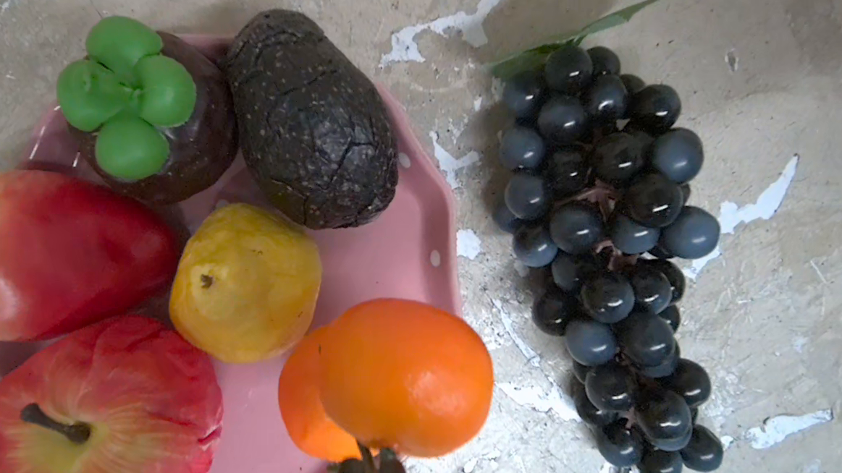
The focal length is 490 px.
Passing an item from the spot of the avocado at (317, 139) to the spot of the stem at (32, 414), which image direction does it move: right or left?
A. right
B. left
B. left
In a copy of this image mirrored left-to-right, is the avocado at (317, 139) to the left or right of the stem at (32, 414)?
A. left
B. right
A. left
